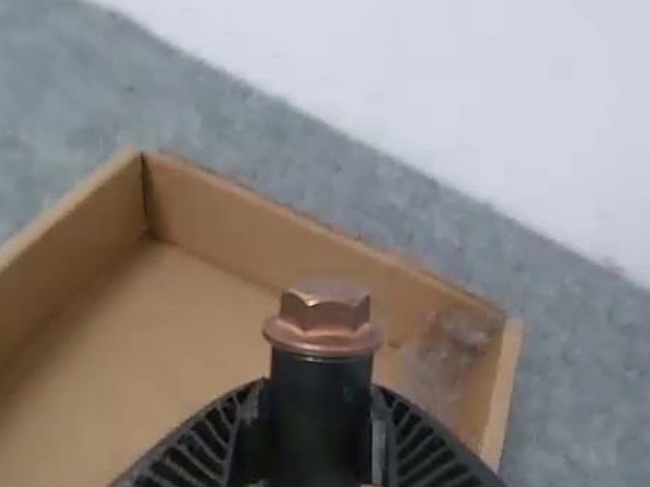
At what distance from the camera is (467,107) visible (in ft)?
1.25

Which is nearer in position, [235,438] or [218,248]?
[235,438]

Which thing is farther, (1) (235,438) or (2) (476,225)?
(2) (476,225)

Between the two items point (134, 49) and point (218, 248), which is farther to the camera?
point (134, 49)

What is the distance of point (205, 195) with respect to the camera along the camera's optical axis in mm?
290

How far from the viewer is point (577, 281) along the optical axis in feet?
1.27

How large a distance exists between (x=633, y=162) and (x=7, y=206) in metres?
0.33

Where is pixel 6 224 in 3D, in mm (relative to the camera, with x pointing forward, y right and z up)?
(302, -146, 9)

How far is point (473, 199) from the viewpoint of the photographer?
411 mm

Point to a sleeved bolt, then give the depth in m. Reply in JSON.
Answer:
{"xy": [316, 381], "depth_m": 0.114}

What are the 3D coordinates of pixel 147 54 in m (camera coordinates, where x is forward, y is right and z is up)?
(0.422, -0.113, 0.121)

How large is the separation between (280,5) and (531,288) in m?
0.22

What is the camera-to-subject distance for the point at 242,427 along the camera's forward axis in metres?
0.11

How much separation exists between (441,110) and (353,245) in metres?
0.15

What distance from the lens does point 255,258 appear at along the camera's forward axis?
11.78 inches

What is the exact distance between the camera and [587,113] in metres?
0.35

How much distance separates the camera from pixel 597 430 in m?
0.33

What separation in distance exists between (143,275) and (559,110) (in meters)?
0.24
